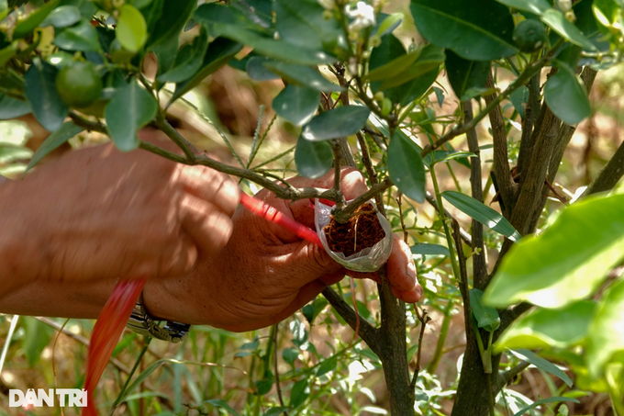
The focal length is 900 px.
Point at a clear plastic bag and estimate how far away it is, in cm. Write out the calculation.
Pixel: (362, 256)
Opposite edges: (314, 219), (385, 261)
Apparent size = √((385 − 314)² + (261 − 219)²) = 82 px
Real size ≈ 6.1 cm
Distance = focal length × real size / apparent size = 900 × 6.1 / 82 = 67.0 cm
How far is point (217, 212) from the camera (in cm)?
60.5
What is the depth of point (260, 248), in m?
0.723
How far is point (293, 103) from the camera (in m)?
0.493
